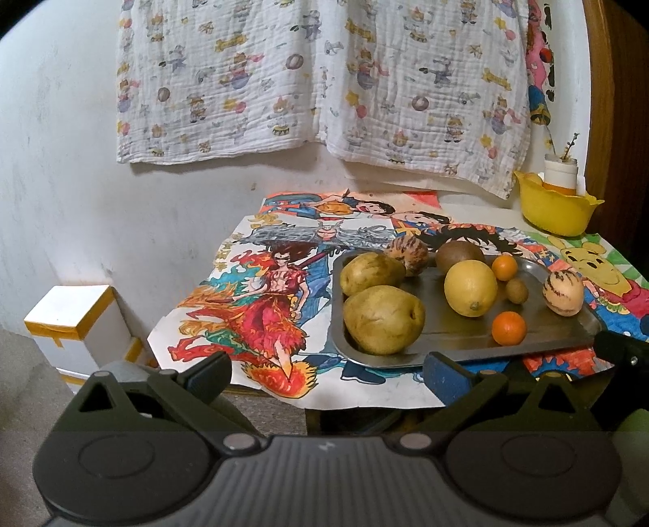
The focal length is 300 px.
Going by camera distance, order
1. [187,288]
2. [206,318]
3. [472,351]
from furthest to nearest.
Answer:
[187,288] → [206,318] → [472,351]

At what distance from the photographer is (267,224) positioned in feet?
1.553

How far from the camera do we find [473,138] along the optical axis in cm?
53.6

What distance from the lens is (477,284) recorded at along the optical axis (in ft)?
0.846

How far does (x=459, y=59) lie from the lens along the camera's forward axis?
45.3 cm

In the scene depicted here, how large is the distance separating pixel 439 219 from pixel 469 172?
0.493 feet

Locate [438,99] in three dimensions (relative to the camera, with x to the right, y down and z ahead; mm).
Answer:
(228, -372, 505)

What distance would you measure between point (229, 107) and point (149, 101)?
21.0cm

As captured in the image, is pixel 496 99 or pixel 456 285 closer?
pixel 456 285

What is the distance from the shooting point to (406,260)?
1.106ft

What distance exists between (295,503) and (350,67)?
1.965 feet

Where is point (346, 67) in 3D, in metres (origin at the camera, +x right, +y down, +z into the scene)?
(0.034, -0.392, 0.449)

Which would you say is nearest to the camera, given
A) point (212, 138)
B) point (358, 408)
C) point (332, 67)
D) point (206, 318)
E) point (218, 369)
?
point (218, 369)

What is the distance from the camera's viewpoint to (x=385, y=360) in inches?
8.53

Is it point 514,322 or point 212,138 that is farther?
point 212,138

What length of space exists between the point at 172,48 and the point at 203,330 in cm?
64.3

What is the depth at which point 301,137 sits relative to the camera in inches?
22.05

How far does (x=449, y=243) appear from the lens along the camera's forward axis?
332 millimetres

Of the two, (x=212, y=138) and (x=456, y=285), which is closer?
(x=456, y=285)

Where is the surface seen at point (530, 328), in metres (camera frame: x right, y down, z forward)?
(0.213, 0.050, 0.261)

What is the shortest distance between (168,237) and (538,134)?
38.48 inches

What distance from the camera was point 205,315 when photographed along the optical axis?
10.59 inches

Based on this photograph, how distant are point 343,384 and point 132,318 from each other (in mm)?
946
